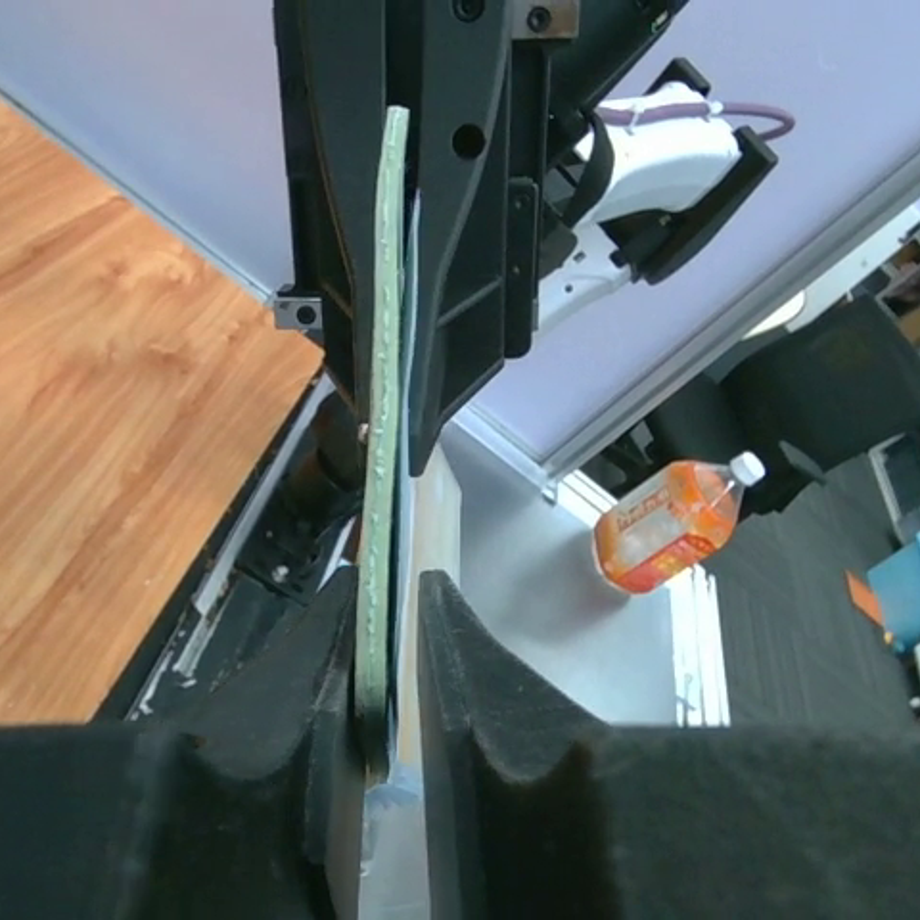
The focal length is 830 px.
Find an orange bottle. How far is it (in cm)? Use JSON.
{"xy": [664, 528], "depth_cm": 87.6}
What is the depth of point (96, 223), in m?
0.770
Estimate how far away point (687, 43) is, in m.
0.702
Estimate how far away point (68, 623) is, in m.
0.531
